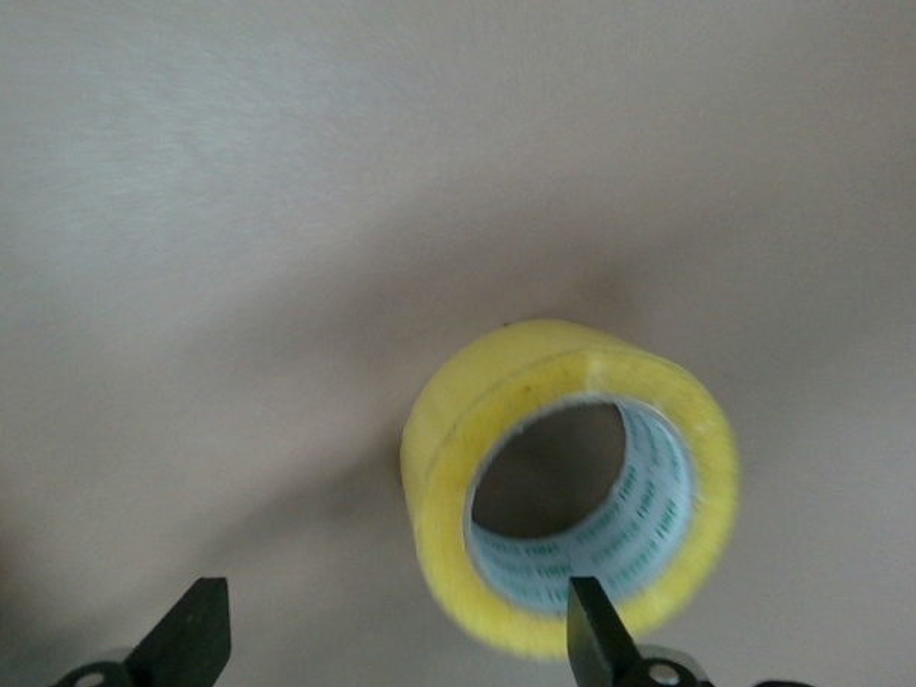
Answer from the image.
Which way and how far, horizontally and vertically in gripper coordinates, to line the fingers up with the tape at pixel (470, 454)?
2.0 centimetres right, then 3.7 centimetres up
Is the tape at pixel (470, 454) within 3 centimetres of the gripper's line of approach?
no
